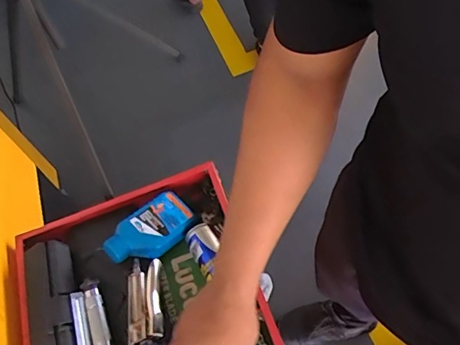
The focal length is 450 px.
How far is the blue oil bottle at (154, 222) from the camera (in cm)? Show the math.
Edges: (111, 260), (187, 206)
Real span ≈ 15.1 cm
Span in the image = √((187 - 111)² + (260 - 206)²) = 93 px
Depth = focal length × real span / span in the image = 450 × 15.1 / 93 = 73.1 cm
